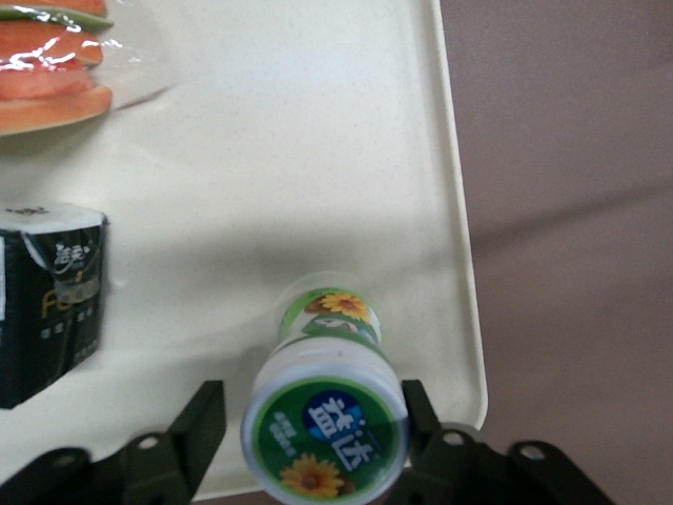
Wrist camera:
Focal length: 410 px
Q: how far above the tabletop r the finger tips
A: The fingertips are 0.053 metres off the tabletop.
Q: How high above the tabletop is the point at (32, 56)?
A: The point at (32, 56) is 0.035 metres above the tabletop.
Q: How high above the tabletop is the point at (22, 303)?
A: Relative to the tabletop, the height of the point at (22, 303) is 0.051 metres.
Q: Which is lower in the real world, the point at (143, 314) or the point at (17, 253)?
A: The one that's lower is the point at (143, 314).
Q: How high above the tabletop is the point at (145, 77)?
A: Relative to the tabletop, the height of the point at (145, 77) is 0.000 metres.
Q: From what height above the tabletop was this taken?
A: The camera is 0.193 metres above the tabletop.
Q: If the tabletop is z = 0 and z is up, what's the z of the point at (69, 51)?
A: Relative to the tabletop, the height of the point at (69, 51) is 0.020 metres.
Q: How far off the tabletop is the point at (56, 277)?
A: The point at (56, 277) is 0.036 metres above the tabletop.
